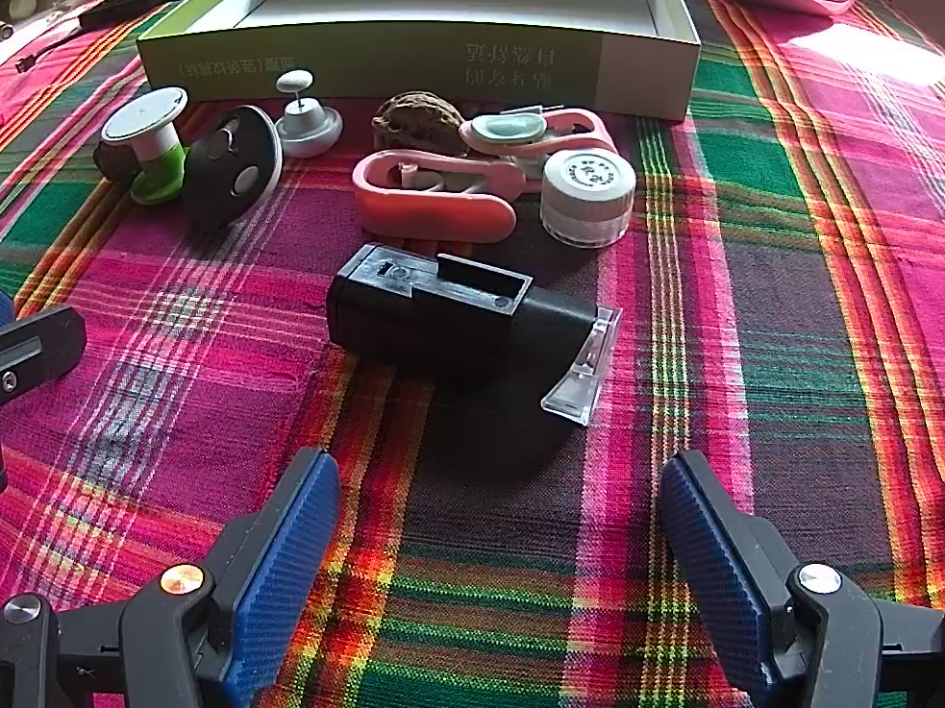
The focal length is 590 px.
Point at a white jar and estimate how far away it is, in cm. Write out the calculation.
Position in the image: (588, 196)
Endpoints: (540, 194), (633, 202)
Size in the image = √((633 − 540)² + (202 − 194)²) = 93 px
Real size ≈ 2.6 cm
Distance from the camera = focal length × real size / size in the image = 590 × 2.6 / 93 = 16.5 cm
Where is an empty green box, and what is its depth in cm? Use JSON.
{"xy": [404, 61], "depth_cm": 21.3}
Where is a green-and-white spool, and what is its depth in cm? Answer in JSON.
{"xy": [154, 143], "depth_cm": 17.1}
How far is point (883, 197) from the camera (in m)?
0.19
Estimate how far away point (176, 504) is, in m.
0.12
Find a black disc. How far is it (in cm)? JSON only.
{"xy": [231, 177], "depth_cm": 17.0}
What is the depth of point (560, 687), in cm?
9.4
